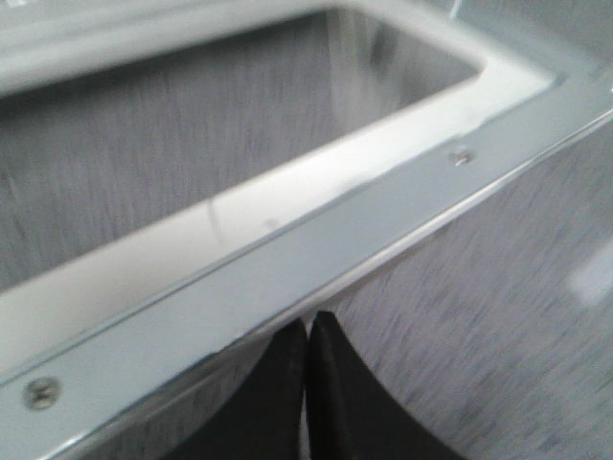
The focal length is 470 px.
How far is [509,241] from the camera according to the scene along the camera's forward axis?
23.0 centimetres

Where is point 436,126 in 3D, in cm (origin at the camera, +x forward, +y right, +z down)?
(15.5, 4.2, -2.8)

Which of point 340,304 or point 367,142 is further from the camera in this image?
point 340,304

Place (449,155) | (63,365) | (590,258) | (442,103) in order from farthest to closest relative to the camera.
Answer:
1. (590,258)
2. (442,103)
3. (449,155)
4. (63,365)

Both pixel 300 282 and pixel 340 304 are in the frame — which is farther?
pixel 340 304

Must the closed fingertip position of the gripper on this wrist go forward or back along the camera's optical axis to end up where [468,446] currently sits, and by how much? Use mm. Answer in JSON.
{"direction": "forward", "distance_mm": 58}

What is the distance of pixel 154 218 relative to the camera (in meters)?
0.212

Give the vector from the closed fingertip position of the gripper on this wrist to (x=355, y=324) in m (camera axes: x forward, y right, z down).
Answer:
(0.078, 0.020, 0.013)

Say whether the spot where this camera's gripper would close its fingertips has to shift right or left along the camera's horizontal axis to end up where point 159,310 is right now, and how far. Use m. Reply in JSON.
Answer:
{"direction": "left", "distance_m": 0.031}

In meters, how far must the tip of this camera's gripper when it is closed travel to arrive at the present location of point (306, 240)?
0.026

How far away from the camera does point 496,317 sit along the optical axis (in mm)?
205

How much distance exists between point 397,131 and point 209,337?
90 millimetres

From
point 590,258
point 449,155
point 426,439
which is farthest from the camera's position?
point 590,258

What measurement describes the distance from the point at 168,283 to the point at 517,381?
15.2cm

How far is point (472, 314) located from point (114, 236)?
157 mm

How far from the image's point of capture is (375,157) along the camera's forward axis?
142 millimetres

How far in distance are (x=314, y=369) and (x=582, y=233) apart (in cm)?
20.4

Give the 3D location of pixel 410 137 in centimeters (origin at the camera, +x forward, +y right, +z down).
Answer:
(15.0, 3.3, -2.3)

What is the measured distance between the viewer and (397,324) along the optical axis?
19.7cm

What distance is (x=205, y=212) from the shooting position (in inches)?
4.77

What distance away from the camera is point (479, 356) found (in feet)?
0.634

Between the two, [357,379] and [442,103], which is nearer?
[357,379]

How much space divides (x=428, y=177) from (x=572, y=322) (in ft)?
0.405

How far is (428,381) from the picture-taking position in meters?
0.185

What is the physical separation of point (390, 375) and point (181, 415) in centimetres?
7.9

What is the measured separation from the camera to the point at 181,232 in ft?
0.381

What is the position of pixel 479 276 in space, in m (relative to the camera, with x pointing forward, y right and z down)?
(0.216, 0.078, 0.030)
